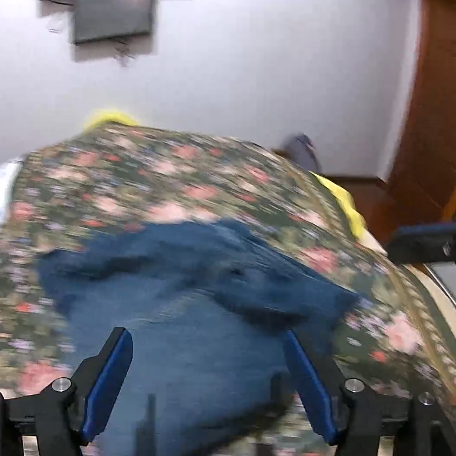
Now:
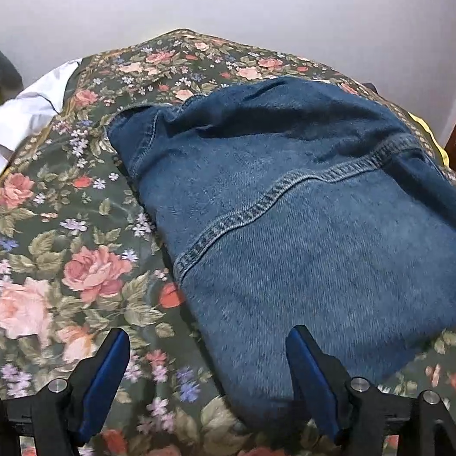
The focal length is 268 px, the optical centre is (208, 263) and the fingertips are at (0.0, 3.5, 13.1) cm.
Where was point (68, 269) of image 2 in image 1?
[21, 380]
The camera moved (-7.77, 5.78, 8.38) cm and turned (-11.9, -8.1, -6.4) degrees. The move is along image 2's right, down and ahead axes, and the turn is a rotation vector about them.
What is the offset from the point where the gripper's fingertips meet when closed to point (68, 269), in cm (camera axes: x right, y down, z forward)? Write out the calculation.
Same point in image 1: (21, 380)
Lens distortion: too large to triangulate
Estimated depth ≈ 21.7 cm
Right of the camera ≈ -12.5 cm
Down from the camera ≈ 0.6 cm
Offset = (right, down, depth) - fingertips = (-12.5, 0.6, 21.7) - (0.0, 3.5, 13.1) = (-12.5, -2.9, 8.6) cm
Between the fingers? no
